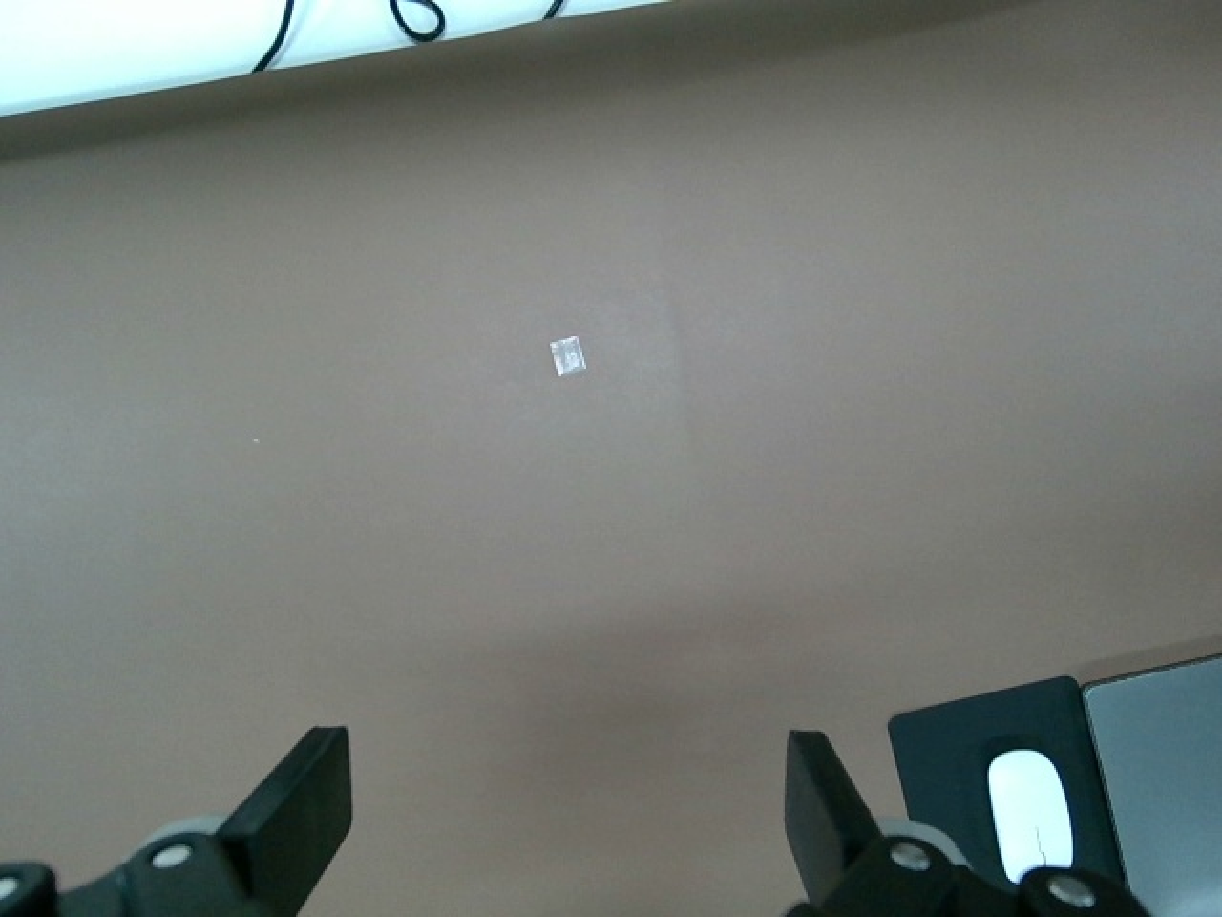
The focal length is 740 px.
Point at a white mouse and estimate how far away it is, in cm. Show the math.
Pixel: (1033, 826)
Endpoints: (993, 820), (1066, 805)
Span in pixels = sqrt((1066 - 993)**2 + (820 - 805)**2) = 75 px
True span ~ 6.1 cm
Distance = focal length * true span / span in pixels = 740 * 6.1 / 75 = 60.2 cm
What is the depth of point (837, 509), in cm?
62.1
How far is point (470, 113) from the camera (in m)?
0.623
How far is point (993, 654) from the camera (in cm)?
61.9
